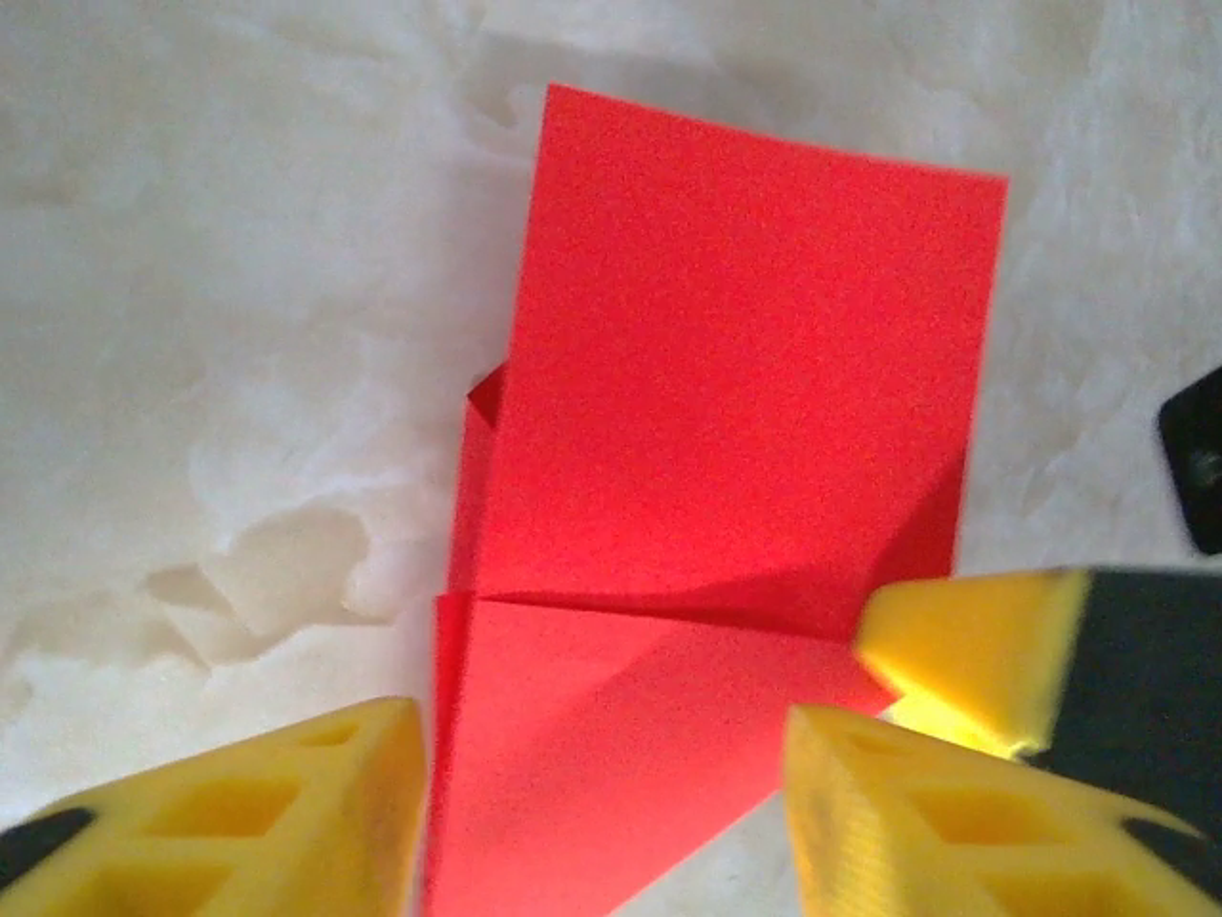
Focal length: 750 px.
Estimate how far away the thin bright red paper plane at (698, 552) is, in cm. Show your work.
True span: about 14.4 cm
Edges: (650, 880), (761, 138)
Span in pixels = sqrt((761 - 650)^2 + (880 - 138)^2) = 750 px
Distance from the camera = focal length * true span / span in pixels = 750 * 14.4 / 750 = 14.4 cm
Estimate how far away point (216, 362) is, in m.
0.14
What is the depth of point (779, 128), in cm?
20.7
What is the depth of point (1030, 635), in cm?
12.6
